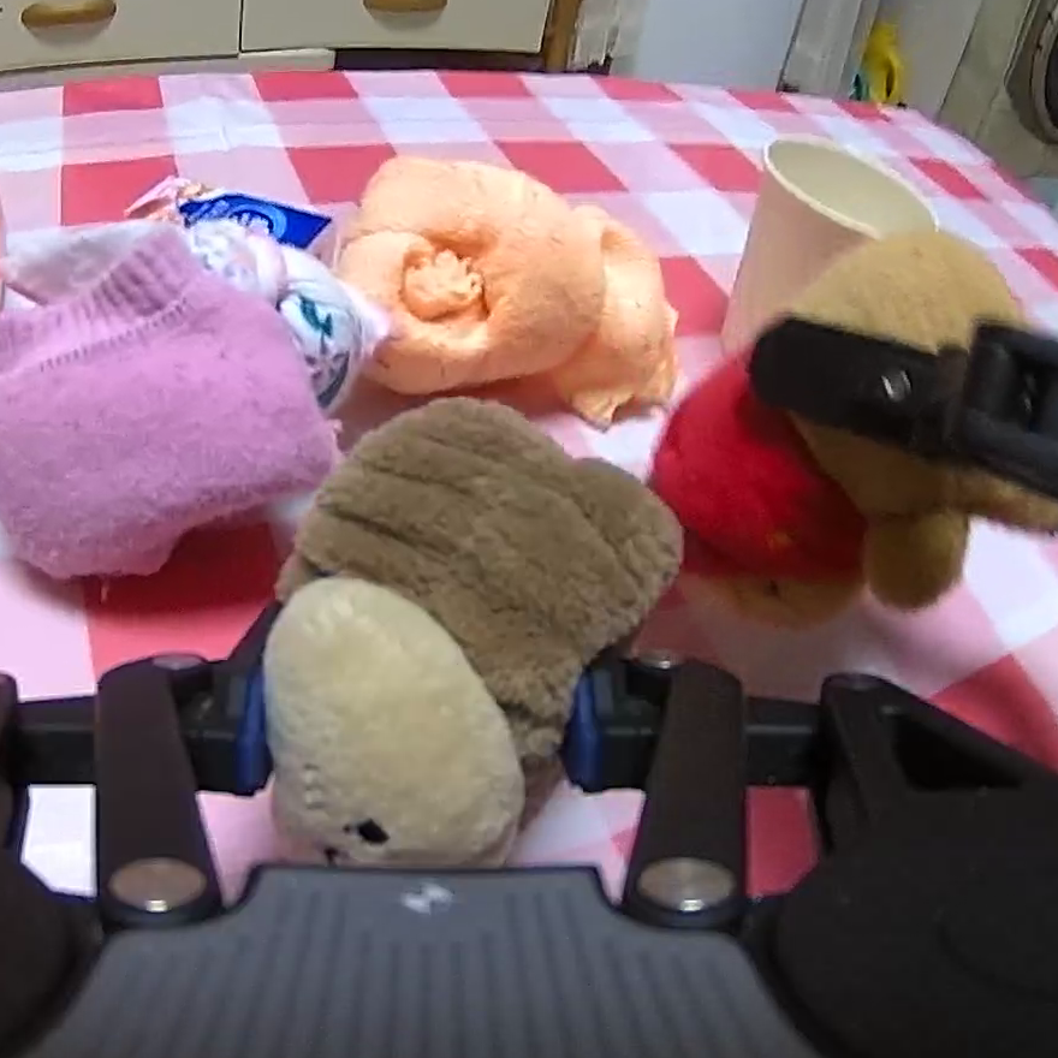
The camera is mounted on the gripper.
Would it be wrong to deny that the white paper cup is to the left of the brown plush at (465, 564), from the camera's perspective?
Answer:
No.
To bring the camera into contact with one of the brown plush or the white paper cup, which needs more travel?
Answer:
The white paper cup.
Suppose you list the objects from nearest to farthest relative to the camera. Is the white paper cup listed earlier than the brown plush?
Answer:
No.
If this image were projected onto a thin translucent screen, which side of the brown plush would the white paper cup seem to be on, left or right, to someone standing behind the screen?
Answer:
Left.
